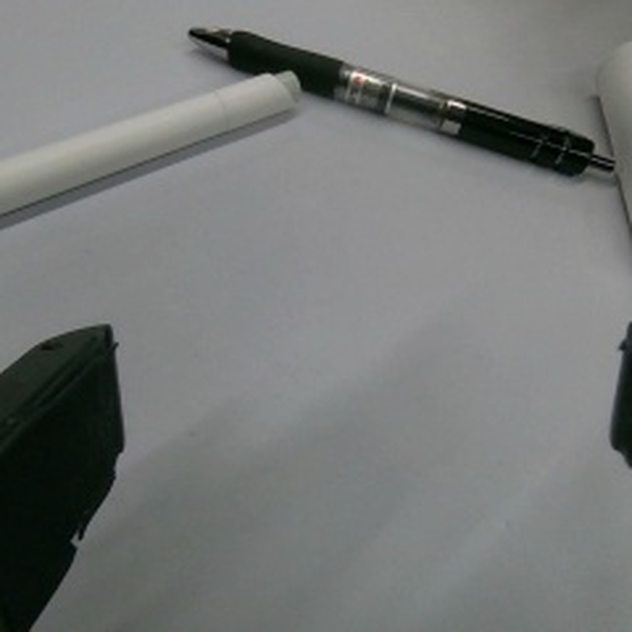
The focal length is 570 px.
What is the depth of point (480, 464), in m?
0.13
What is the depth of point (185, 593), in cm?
11.2
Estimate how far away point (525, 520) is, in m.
0.13
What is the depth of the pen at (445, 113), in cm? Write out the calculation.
Actual size ≈ 14.7 cm
Opposite edges: (189, 33), (611, 166)
Size in pixels = √((611 - 189)² + (166 - 33)²) = 442 px
Depth = focal length · actual size / size in pixels = 570 · 14.7 / 442 = 19.0 cm
